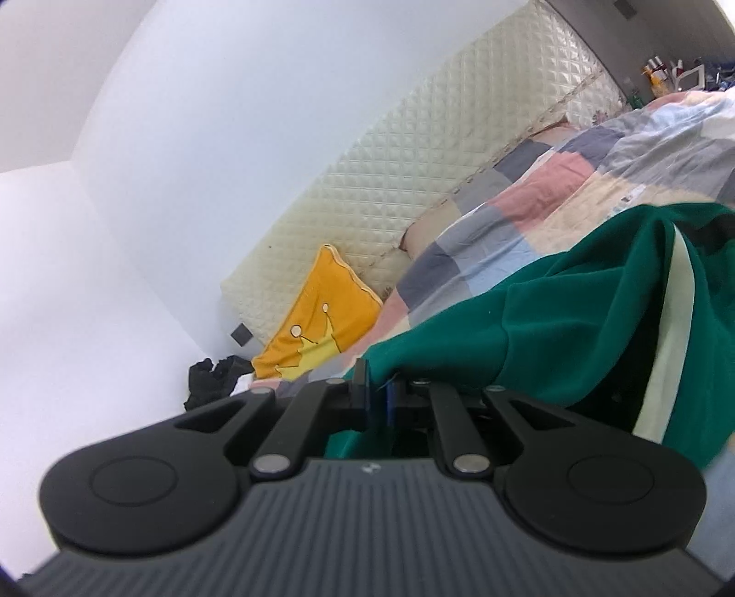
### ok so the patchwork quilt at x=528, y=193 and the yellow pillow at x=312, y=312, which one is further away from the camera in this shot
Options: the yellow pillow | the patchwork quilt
the yellow pillow

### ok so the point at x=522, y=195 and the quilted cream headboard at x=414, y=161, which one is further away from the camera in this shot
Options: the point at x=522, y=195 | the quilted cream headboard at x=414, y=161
the quilted cream headboard at x=414, y=161

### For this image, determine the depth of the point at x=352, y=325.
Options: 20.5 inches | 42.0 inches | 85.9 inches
42.0 inches

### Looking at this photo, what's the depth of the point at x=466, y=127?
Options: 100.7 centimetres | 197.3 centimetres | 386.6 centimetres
100.7 centimetres

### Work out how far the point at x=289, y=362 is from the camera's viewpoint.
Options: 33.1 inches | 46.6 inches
46.6 inches

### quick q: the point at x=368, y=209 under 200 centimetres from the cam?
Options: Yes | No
Yes

